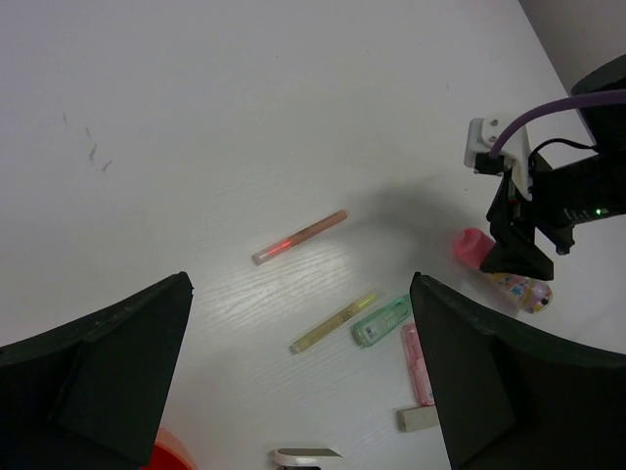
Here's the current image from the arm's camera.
Which way should the camera turn, left or right, for the pink cap seen at (472, 244) to leave the frame before whatever is at the centre of the current view does? Return JSON. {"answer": "left"}
Coming at the pink cap seen at (472, 244) from the side nearest the gripper: is that from the left or right in the image? Return JSON. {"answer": "left"}
